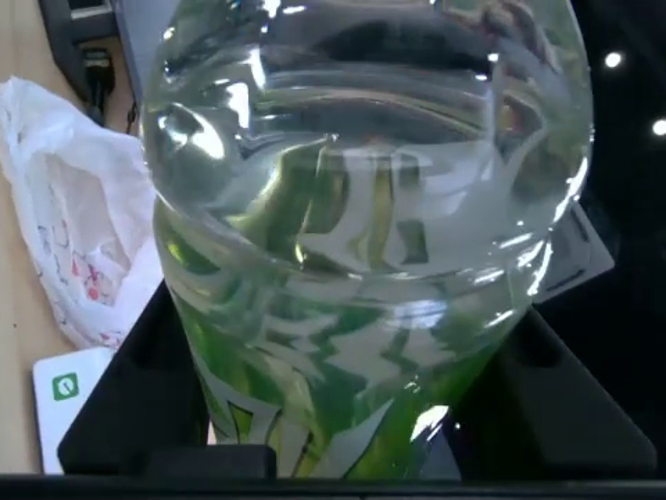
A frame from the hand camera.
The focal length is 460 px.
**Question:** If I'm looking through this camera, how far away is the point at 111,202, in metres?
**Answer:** 0.641 m

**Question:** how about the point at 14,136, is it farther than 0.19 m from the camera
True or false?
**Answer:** true

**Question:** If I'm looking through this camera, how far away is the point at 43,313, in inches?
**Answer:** 14.8 in

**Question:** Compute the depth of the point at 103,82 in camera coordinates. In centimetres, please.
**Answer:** 93.3 cm

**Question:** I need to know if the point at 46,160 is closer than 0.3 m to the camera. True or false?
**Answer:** false

